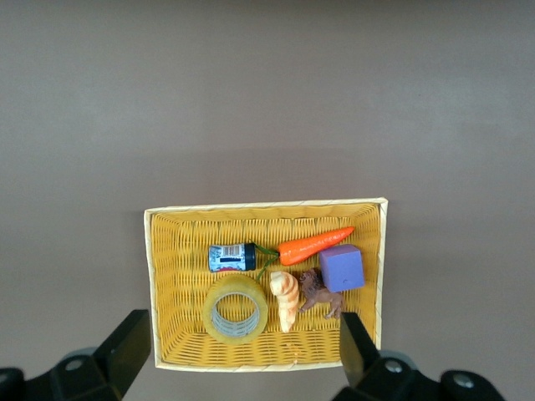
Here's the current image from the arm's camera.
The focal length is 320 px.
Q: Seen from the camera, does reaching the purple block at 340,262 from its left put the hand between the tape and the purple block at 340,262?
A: yes
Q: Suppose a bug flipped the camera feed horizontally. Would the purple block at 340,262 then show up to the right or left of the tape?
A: left
